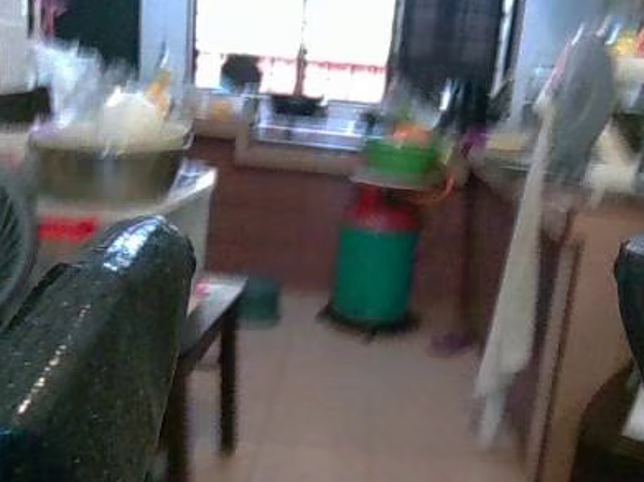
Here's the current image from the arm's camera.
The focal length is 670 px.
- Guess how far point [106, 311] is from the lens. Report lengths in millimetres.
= 73
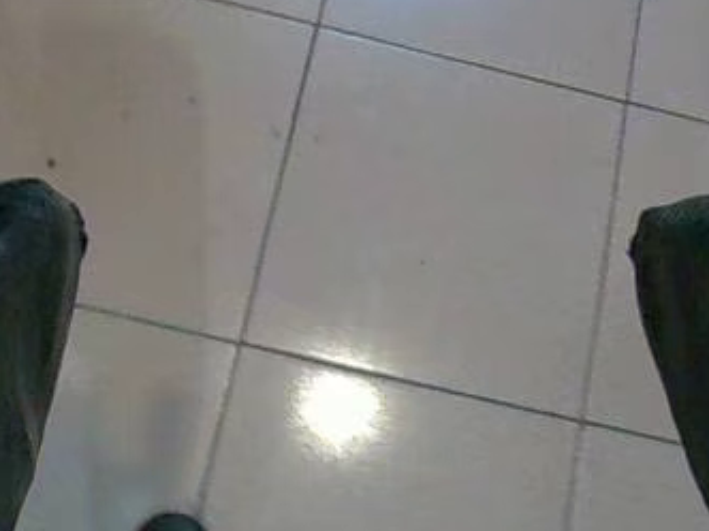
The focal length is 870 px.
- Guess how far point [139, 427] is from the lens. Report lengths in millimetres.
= 686
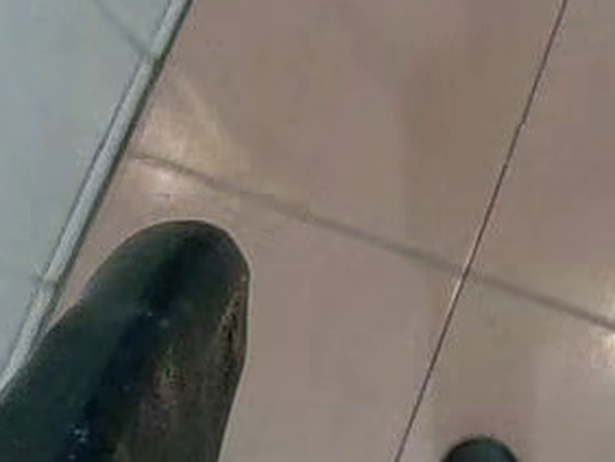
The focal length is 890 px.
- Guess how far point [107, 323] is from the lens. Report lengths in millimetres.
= 78
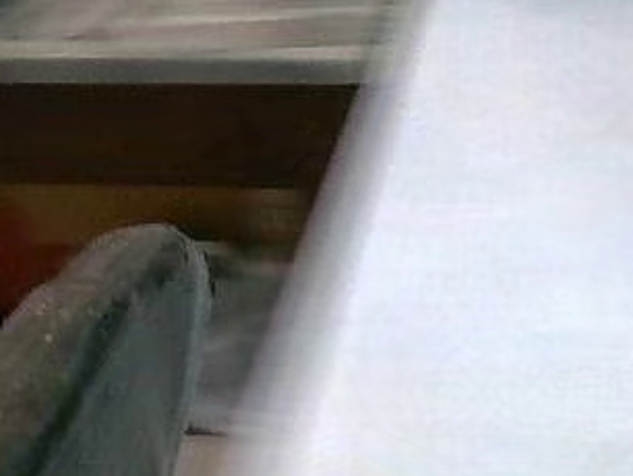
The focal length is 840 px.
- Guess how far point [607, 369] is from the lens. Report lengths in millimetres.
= 210
